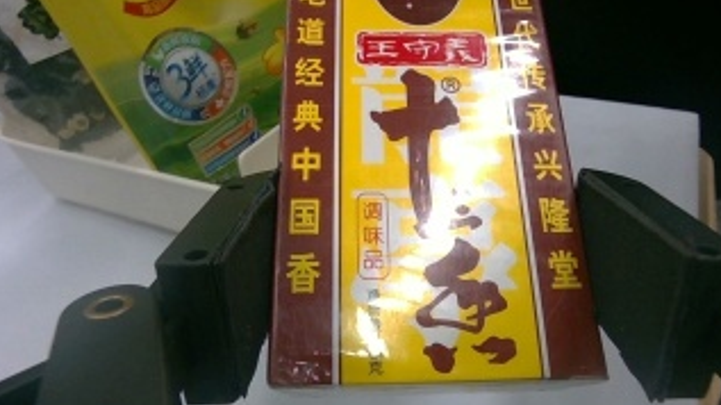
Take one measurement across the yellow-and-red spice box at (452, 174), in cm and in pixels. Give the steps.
Real size ≈ 5.4 cm
Opposite edges: (280, 174), (572, 174)
Apparent size = 572 - 280 = 292 px
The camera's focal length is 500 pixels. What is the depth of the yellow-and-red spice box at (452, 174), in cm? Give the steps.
Depth = focal length * real size / apparent size = 500 * 5.4 / 292 = 9.2 cm
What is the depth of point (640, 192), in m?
0.09
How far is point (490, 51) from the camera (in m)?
0.10
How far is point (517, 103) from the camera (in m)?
0.10
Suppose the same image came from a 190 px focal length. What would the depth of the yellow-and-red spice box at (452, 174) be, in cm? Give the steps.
Depth = focal length * real size / apparent size = 190 * 5.4 / 292 = 3.5 cm
